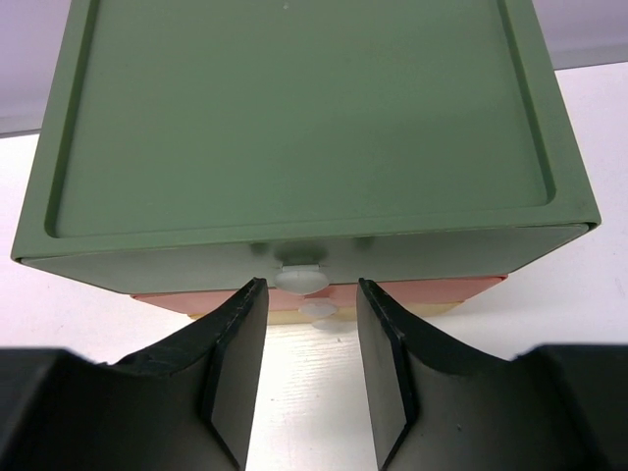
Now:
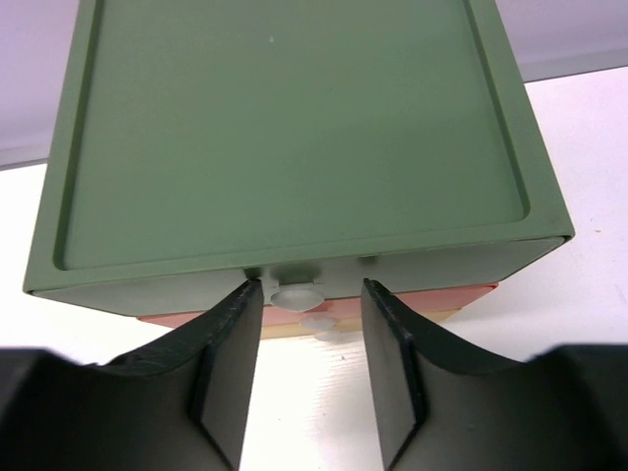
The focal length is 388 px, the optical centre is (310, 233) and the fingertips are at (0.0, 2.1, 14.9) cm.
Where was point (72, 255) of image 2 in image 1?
[65, 222]
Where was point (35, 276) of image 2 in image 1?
[25, 242]
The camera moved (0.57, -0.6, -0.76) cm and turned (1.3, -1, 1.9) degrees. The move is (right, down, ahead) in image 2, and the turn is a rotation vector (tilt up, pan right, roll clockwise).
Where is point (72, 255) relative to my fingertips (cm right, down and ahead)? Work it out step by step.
Same point in image 1: (65, 222)
Lens distortion: small
With the camera's turn undone = (65, 222) rotated by (-1.3, 1, -1.9) degrees = (74, 239)
Parallax in y = 239 − 255 = -16 px
Pixels from centre = 239 − 233 = 6 px
Depth = (focal length × move down − pixels from centre × move ahead) / parallax = (388 × (-0.6) − 6 × (-0.76)) / (-16) = (-232.8 − (-4.56)) / (-16) = -228.24 / (-16) = 14.3 cm
Right of the camera = (x − centre x) × depth / focal length = (72 − 310) × 14.3 / 388 = -8.8 cm
Down from the camera = (y − centre y) × depth / focal length = (255 − 233) × 14.3 / 388 = 0.8 cm
Offset = (right, down, depth) − fingertips = (-8.8, 0.8, 14.3) − (0.0, 2.1, 14.9) = (-8.8, -1.3, -0.6) cm
Between the fingers? no
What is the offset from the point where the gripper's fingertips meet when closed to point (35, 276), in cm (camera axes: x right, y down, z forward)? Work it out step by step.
Same point in image 1: (25, 242)
Lens distortion: small
With the camera's turn undone = (25, 242) rotated by (-1.3, 1, -1.9) degrees = (36, 260)
Parallax in y = 260 − 276 = -16 px
Pixels from centre = 260 − 233 = 27 px
Depth = (focal length × move down − pixels from centre × move ahead) / parallax = (388 × (-0.6) − 27 × (-0.76)) / (-16) = (-232.8 − (-20.52)) / (-16) = -212.28 / (-16) = 13.3 cm
Right of the camera ≈ -9.6 cm
Down from the camera ≈ 1.5 cm
Offset = (right, down, depth) − fingertips = (-9.6, 1.5, 13.3) − (0.0, 2.1, 14.9) = (-9.6, -0.6, -1.6) cm
Between the fingers? no
